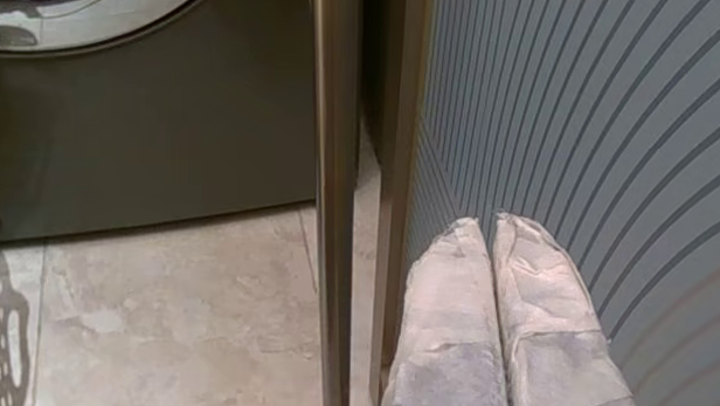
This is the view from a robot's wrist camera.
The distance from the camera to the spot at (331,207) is 50 centimetres.
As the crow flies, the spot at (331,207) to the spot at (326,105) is 8 centimetres.
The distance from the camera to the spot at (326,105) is 45 centimetres.
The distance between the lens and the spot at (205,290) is 96 centimetres.
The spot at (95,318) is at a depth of 93 centimetres.
